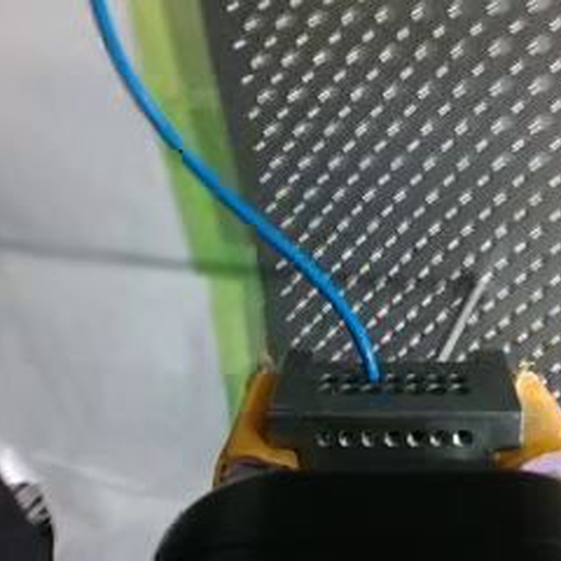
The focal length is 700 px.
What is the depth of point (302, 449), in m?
0.113
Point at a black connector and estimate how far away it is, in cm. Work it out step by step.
Location: (393, 398)
Opposite edges: (269, 410), (520, 410)
Span in pixels = 520 − 269 = 251 px
True span ≈ 3.9 cm
Depth = focal length × true span ÷ span in pixels = 700 × 3.9 ÷ 251 = 10.9 cm
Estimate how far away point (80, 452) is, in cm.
67.2
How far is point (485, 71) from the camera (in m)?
0.372
